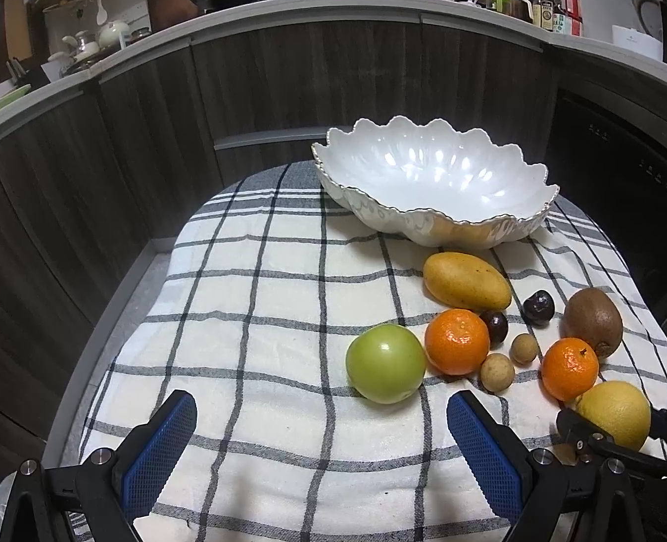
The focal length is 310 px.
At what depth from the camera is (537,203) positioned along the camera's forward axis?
27.6cm

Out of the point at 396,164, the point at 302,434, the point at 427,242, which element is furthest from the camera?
the point at 396,164

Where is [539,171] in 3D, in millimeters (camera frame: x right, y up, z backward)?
(252, 130, -299)

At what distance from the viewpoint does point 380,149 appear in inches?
16.01

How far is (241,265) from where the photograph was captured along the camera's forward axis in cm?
28.5

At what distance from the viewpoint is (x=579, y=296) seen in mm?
191

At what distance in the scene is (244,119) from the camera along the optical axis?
0.754m

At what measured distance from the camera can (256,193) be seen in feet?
1.294

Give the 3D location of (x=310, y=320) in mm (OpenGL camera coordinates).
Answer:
(-17, -38, -232)

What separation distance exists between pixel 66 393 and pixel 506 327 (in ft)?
3.283

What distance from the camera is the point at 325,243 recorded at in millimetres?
304

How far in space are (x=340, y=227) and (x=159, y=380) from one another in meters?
0.230

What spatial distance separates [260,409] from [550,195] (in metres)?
0.336

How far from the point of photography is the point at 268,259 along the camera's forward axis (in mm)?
289

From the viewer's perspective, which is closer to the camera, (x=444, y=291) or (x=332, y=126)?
(x=444, y=291)

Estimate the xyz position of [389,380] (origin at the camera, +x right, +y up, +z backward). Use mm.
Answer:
(31, -58, -155)

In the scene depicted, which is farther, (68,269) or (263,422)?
(68,269)

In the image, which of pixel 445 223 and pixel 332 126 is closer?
pixel 445 223

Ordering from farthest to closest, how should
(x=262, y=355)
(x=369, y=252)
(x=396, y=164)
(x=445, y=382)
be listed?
(x=396, y=164), (x=369, y=252), (x=262, y=355), (x=445, y=382)

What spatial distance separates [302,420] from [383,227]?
0.173 m

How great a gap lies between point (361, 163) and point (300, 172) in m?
0.098

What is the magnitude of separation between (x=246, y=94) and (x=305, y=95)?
159 mm

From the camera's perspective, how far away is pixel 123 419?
16.5 cm
